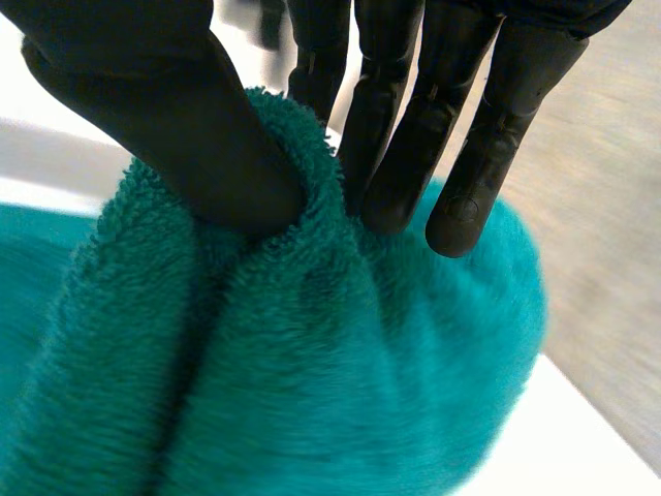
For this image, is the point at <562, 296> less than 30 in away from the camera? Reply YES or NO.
YES
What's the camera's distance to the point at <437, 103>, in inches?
~4.8 in
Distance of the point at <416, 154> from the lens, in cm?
~12.3 cm
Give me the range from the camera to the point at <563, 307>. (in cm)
~57.4 cm
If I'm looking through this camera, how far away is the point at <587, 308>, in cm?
~55.4 cm
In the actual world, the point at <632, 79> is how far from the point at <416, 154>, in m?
~0.603 m
